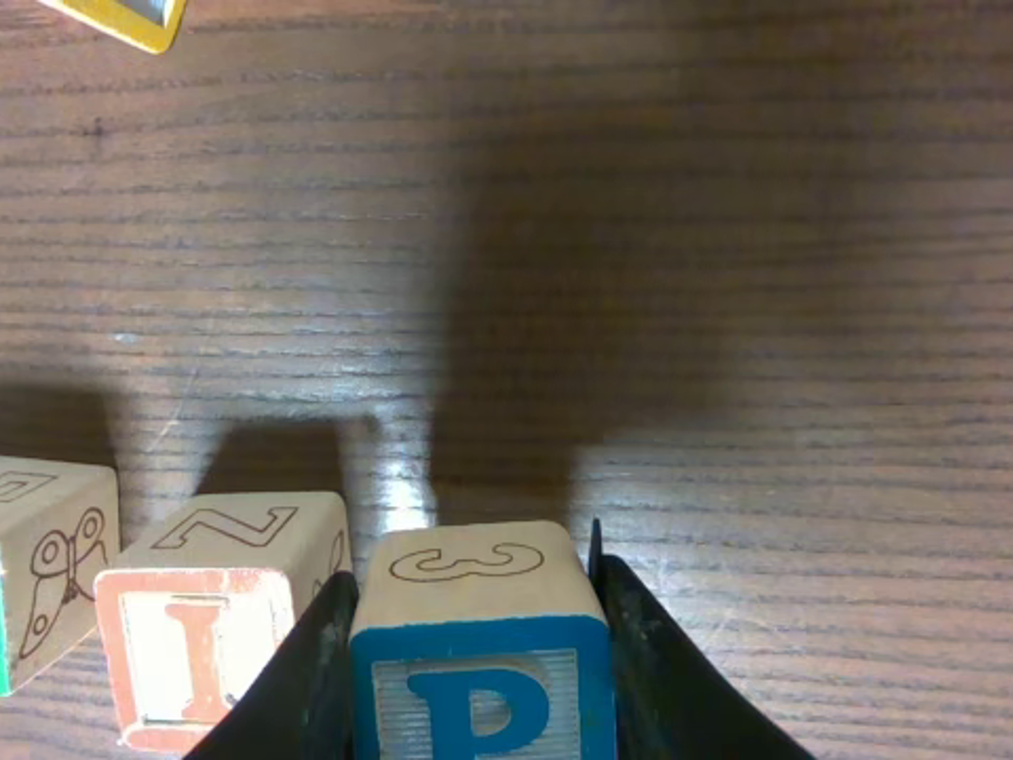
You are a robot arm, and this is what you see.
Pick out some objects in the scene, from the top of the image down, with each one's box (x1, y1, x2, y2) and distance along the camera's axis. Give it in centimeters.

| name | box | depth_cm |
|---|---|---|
| wooden block | [97, 492, 350, 752] | 9.8 |
| wooden block | [350, 521, 616, 760] | 7.6 |

